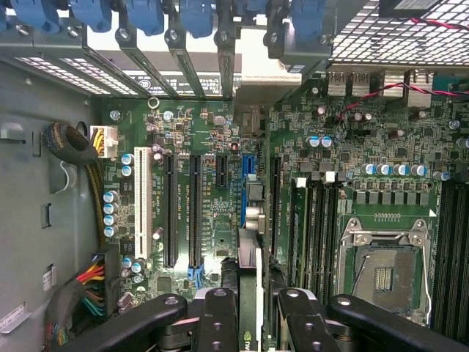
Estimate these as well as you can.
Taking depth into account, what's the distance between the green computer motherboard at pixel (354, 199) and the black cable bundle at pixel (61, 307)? around 8.6 inches
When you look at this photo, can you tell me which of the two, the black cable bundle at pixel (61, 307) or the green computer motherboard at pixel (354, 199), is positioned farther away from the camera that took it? the green computer motherboard
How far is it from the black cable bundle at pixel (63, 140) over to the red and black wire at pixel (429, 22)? around 7.5 inches
